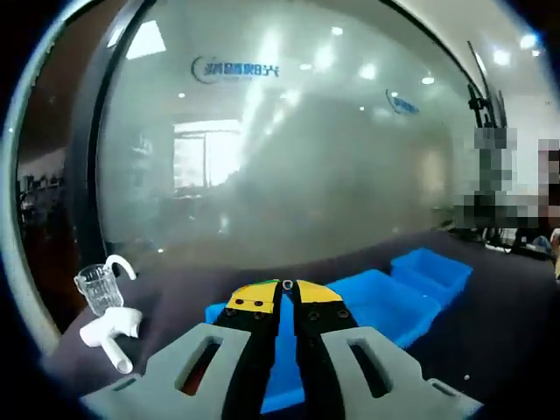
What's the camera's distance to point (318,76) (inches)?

17.8 inches.

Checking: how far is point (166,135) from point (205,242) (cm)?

29.6 centimetres.

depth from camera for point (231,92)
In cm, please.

40.5 centimetres.

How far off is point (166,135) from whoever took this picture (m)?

0.380 metres.

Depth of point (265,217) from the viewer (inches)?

18.3 inches.

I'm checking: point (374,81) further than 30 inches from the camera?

No.

